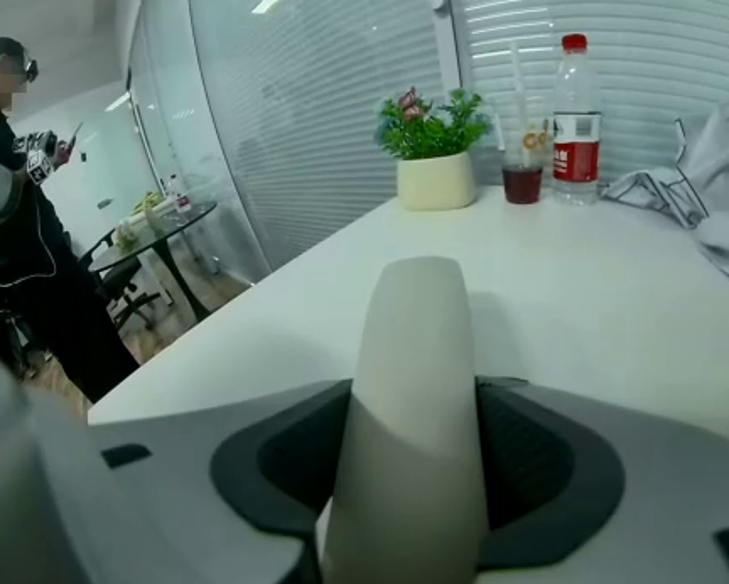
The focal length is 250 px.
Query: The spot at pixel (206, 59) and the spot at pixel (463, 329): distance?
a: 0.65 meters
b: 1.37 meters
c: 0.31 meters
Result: b: 1.37 meters
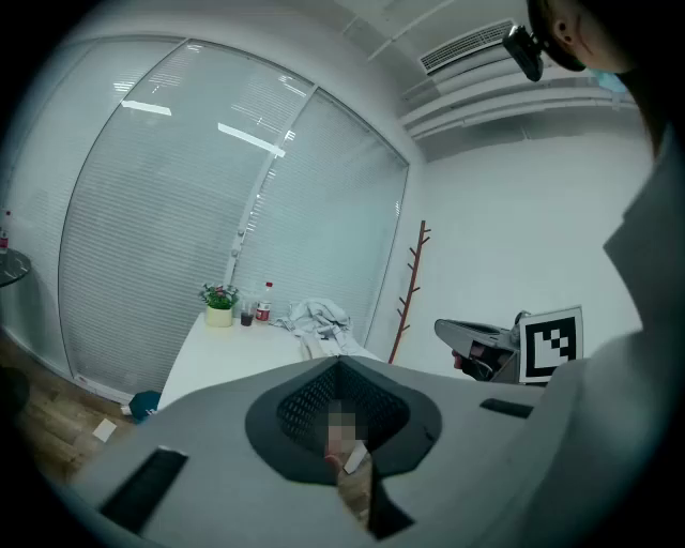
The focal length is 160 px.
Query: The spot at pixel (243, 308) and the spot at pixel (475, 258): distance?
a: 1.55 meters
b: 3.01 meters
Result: a: 1.55 meters
